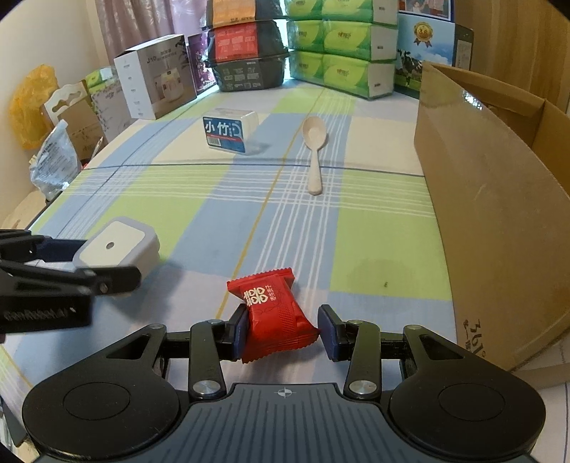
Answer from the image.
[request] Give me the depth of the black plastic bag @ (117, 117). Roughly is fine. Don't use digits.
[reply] black plastic bag not found
[request] Point to an open cardboard box.
[reply] (499, 214)
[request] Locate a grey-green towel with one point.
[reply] no grey-green towel in view
[request] What's the camera depth reading for the white carton @ (157, 82)? Roughly is fine. Don't use digits.
[reply] eighteen inches
